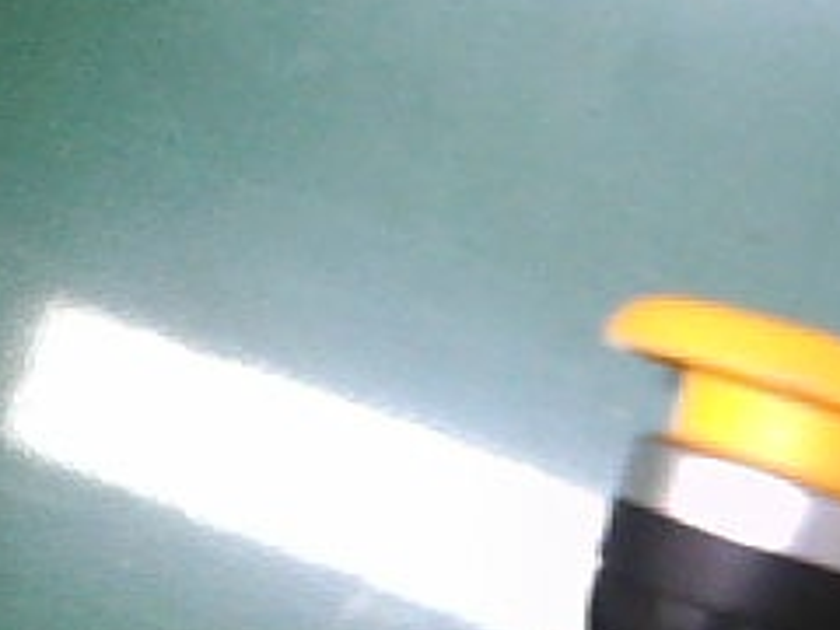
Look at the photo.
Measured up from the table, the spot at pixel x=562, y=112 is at 0 mm.
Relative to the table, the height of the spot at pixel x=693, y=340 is 27 mm.
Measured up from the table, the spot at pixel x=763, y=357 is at 29 mm.
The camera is 168 mm above the table.
